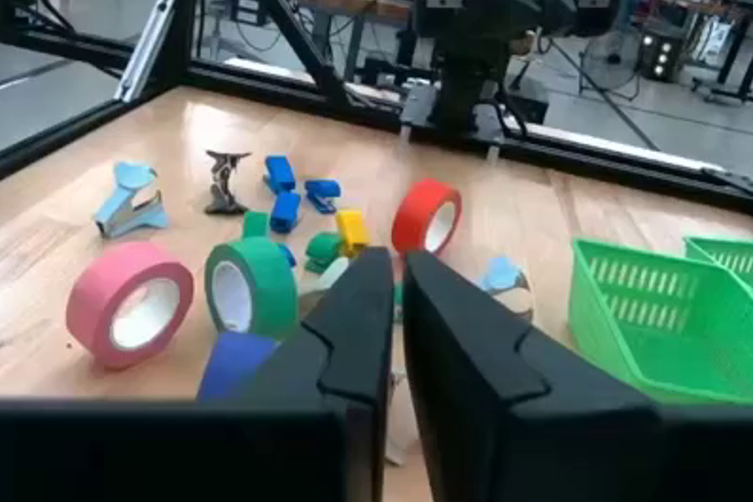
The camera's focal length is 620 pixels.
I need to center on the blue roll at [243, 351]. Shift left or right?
left

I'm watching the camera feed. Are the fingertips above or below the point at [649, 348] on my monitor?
above

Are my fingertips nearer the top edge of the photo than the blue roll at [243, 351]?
yes

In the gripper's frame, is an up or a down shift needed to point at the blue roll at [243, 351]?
down

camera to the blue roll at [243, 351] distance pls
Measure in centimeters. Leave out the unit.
26.2

